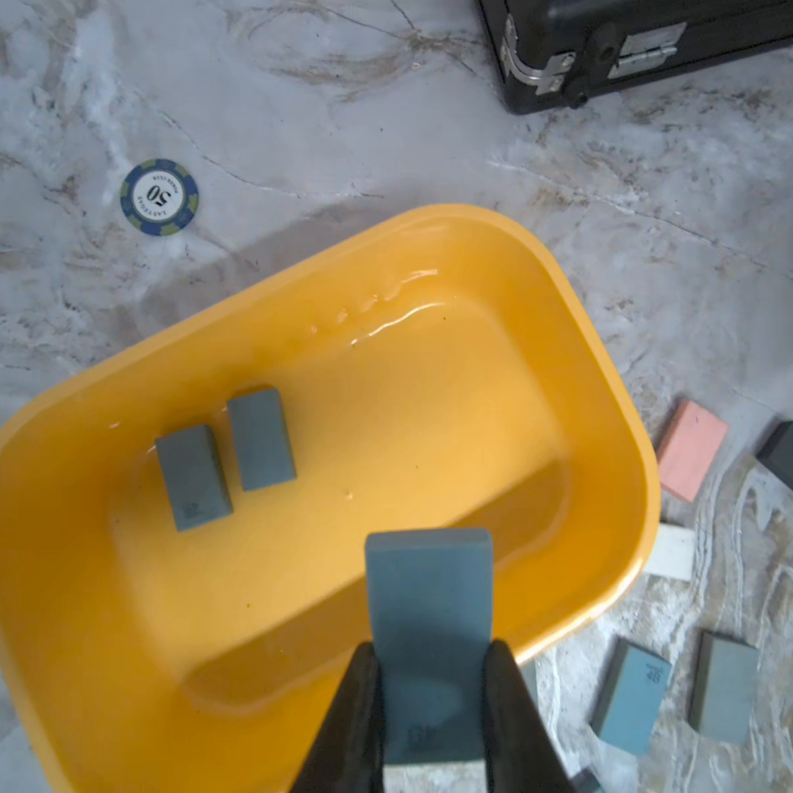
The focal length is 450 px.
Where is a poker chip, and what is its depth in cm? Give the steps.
Location: (158, 191)
Edge pixels: (138, 165), (181, 229)
Size in the image = sqrt((181 - 138)^2 + (229 - 165)^2) = 77 px
Real size ≈ 4.0 cm
Distance from the camera = focal length * real size / size in the image = 450 * 4.0 / 77 = 23.4 cm
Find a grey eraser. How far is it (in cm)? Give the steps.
Location: (184, 450)
Edge pixels: (181, 430), (205, 522)
Size in the image = sqrt((205 - 181)^2 + (522 - 430)^2) = 95 px
Real size ≈ 4.3 cm
Distance from the camera = focal length * real size / size in the image = 450 * 4.3 / 95 = 20.4 cm
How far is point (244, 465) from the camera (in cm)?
21.3
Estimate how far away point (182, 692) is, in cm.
20.9
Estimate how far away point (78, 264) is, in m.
0.23
